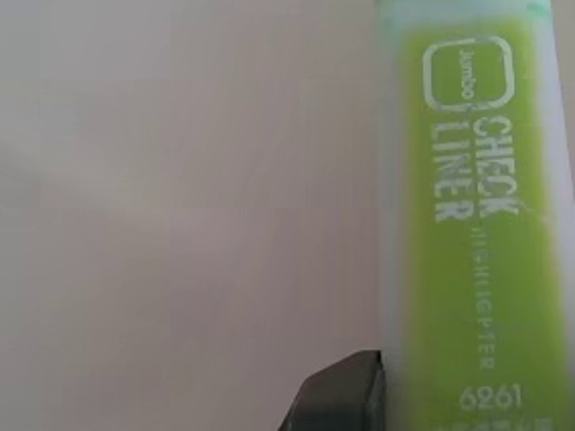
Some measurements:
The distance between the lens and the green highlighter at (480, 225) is 0.089 metres.
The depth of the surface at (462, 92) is 0.096 metres.
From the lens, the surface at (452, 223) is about 0.090 metres away.
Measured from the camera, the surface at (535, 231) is 0.087 metres away.
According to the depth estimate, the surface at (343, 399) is 0.075 metres from the camera.
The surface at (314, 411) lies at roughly 0.074 metres from the camera.
